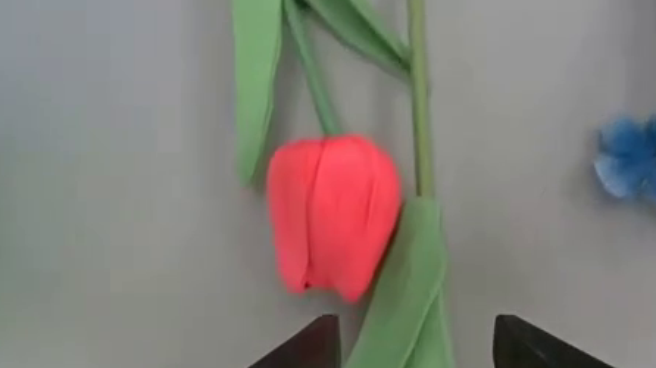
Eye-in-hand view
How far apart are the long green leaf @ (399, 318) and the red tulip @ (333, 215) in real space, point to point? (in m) About 0.037 metres apart.
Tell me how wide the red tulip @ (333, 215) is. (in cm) Around 3.4 centimetres across.
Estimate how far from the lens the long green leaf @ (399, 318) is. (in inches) 5.4 inches or so.
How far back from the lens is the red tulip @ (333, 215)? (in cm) Close to 12.3 centimetres.
